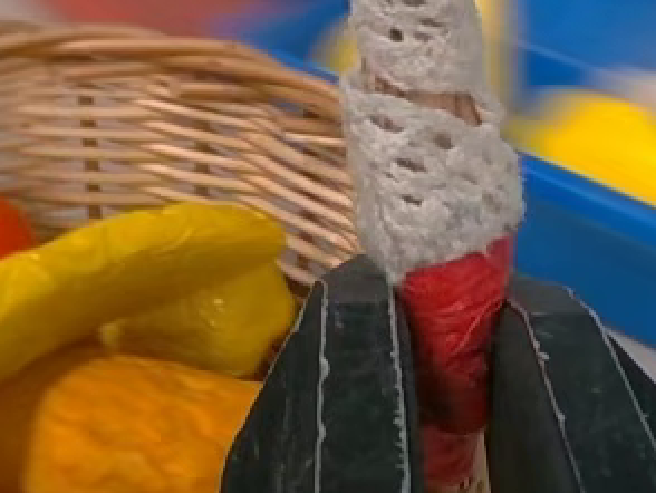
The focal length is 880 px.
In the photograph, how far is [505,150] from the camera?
3.29 inches

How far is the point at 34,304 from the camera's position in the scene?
0.174 m

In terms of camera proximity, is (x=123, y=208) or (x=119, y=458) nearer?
(x=119, y=458)

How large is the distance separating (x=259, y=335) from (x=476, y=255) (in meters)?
0.133

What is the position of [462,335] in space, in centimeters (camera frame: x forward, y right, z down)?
(8.5, 1.3, 0.8)

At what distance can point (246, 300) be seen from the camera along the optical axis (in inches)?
8.25

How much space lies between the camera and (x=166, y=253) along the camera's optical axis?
0.191 m

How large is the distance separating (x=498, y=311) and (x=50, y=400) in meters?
0.120

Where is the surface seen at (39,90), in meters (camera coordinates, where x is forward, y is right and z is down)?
(0.249, -0.081, -0.044)

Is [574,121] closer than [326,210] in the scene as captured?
No

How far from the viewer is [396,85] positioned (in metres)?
0.080

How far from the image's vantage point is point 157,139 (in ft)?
0.826

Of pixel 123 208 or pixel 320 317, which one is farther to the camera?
pixel 123 208

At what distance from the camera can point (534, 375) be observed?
7.4cm

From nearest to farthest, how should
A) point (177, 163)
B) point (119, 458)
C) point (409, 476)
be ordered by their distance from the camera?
point (409, 476) → point (119, 458) → point (177, 163)

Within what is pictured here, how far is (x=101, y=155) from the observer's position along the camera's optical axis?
0.254 metres

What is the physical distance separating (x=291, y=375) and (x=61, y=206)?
198 millimetres

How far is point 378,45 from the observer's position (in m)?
0.080

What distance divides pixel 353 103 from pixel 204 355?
135 mm

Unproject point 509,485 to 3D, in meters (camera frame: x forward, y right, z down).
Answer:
(0.078, 0.016, 0.021)

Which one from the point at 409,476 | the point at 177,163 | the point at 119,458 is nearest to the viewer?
the point at 409,476

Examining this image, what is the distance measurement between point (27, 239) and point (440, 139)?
0.481ft

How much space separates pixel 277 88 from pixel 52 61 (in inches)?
2.64
